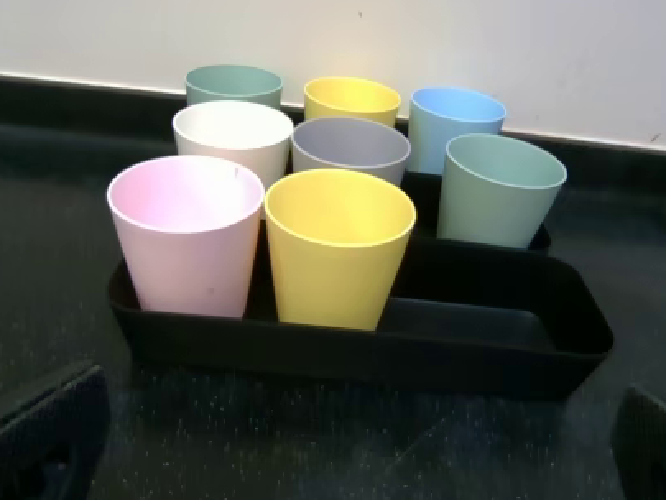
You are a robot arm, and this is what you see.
<question>I need the width of the pink cup @ 183,198. (in mm) No need to be exact.</question>
<answer>64</answer>
<question>Measure the width of the green cup @ 515,168 from the image. (in mm) No need to be exact.</question>
<answer>67</answer>
<question>Tell me the width of the yellow cup @ 339,212 in the real world. (in mm) No need to be exact.</question>
<answer>64</answer>
<question>how far apart the green cup @ 515,168 and the pink cup @ 183,198
(in mm) No need to be exact.</question>
<answer>218</answer>
<question>Quick one: depth of the green cup @ 515,168 in mm? No need to be exact.</question>
<answer>361</answer>
